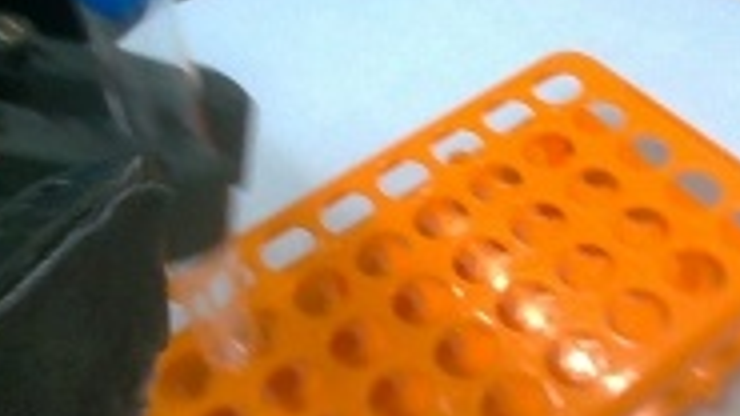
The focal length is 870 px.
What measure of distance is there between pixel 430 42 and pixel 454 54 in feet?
0.053

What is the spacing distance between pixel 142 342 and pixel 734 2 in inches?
14.82

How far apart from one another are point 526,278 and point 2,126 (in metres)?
0.157

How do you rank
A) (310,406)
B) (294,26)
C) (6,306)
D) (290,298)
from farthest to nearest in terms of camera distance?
1. (294,26)
2. (290,298)
3. (310,406)
4. (6,306)

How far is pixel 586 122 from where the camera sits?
305mm

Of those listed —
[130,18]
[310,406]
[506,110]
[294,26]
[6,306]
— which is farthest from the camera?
[294,26]

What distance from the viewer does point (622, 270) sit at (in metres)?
0.253

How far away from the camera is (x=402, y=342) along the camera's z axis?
0.828 ft

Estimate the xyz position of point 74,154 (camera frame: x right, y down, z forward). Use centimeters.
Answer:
(-4.6, -0.9, 14.3)

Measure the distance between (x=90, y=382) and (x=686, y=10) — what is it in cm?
37.6

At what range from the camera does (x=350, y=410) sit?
9.56 inches

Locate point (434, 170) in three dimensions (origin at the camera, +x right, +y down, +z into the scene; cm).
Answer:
(2.2, -1.3, 29.4)

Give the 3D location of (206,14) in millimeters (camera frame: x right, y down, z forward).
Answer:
(-86, -104, 471)

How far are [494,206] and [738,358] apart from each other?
0.088 metres

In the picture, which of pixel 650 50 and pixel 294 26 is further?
pixel 294 26

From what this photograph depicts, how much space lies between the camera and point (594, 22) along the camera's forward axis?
1.319 ft

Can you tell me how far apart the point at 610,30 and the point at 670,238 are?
0.170 m

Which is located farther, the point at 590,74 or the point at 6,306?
the point at 590,74

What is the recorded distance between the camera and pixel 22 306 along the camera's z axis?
7.0cm

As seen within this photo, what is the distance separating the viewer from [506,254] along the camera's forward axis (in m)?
0.267

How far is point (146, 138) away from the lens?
14.8 centimetres

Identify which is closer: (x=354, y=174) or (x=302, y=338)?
(x=302, y=338)

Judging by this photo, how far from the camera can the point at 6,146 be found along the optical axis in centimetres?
14.4
